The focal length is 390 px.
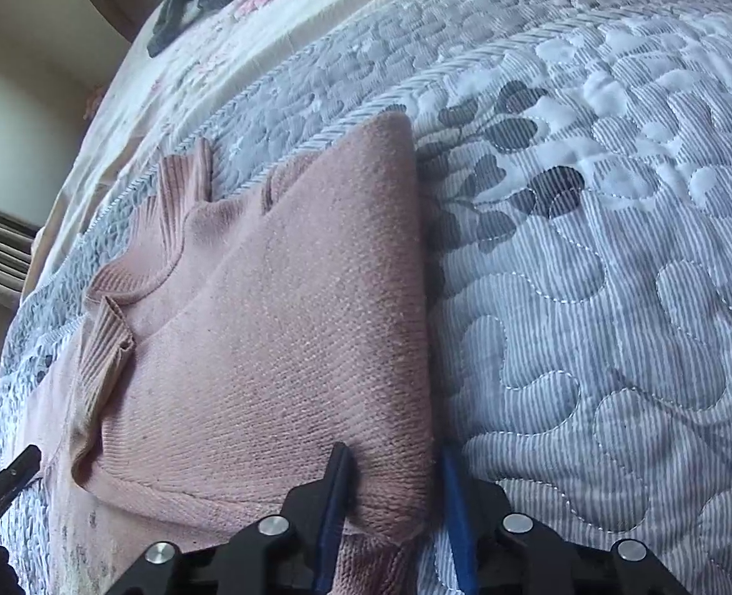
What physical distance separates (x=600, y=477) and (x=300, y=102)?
11.11 inches

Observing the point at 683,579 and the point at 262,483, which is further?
the point at 262,483

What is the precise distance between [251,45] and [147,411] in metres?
0.474

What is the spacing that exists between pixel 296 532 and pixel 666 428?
0.300 feet

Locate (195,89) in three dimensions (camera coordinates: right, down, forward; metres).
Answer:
(-0.259, -0.323, 0.480)

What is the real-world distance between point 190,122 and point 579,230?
43.1 cm

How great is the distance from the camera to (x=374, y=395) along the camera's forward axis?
0.354 feet

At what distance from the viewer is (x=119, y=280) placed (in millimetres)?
308

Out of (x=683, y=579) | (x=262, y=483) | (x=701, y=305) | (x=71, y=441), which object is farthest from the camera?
(x=71, y=441)

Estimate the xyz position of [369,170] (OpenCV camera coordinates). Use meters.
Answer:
(0.001, -0.047, 0.137)

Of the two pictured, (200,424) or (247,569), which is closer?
(247,569)

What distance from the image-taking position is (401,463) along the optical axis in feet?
0.313

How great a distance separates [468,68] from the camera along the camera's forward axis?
0.541ft

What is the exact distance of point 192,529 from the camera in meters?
0.150

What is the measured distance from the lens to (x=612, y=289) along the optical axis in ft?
0.294

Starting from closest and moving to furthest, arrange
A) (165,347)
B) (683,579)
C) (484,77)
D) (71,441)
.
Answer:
(683,579)
(484,77)
(165,347)
(71,441)

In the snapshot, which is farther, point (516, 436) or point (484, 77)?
point (484, 77)

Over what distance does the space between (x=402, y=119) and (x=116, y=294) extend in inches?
11.51

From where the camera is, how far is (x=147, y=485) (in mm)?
183

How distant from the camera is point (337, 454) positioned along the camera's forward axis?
103mm

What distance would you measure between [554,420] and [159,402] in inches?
8.36

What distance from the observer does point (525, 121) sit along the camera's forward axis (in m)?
0.130

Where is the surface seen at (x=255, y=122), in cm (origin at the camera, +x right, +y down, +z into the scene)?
(-9.4, -15.1, 29.5)
